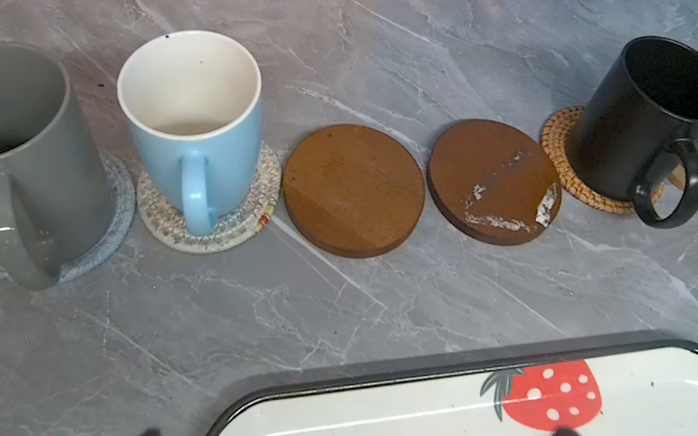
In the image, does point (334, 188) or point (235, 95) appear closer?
point (235, 95)

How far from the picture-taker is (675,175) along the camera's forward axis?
46.1cm

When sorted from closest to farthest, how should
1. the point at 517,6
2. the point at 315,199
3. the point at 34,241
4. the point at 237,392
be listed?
the point at 34,241
the point at 237,392
the point at 315,199
the point at 517,6

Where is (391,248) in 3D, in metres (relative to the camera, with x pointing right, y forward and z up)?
(0.031, 0.398, -0.019)

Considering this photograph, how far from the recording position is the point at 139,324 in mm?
359

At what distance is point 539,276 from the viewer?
0.407 m

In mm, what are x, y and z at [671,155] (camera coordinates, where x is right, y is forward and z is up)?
(236, 387, 44)

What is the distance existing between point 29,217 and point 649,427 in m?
0.394

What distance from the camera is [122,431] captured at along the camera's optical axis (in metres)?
0.328

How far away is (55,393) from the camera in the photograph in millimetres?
335

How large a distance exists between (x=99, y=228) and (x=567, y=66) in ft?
1.451

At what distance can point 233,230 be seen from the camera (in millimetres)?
389

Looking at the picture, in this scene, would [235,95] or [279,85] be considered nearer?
[235,95]

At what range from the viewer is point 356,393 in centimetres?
33.7

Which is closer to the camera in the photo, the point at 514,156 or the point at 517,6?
the point at 514,156

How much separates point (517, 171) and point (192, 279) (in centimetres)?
26.2

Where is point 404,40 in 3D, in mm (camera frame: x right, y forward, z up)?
(55, 519, 166)

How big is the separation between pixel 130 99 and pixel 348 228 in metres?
0.167

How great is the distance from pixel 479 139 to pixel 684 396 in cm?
22.1

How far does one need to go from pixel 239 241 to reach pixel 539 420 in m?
0.226

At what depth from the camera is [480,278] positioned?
0.400 m

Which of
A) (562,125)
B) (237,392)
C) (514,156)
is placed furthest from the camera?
(562,125)

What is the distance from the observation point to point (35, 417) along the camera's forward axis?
1.074 ft
